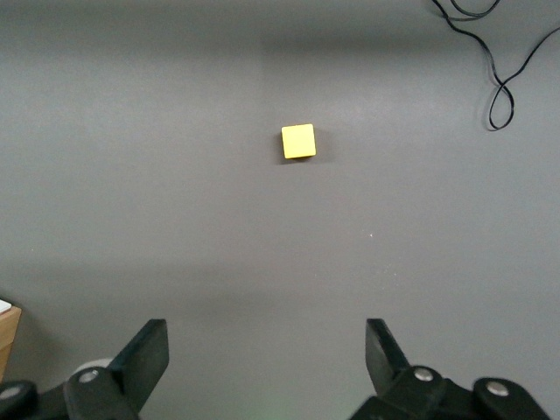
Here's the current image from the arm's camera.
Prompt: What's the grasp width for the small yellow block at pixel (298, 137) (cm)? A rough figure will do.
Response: 5cm

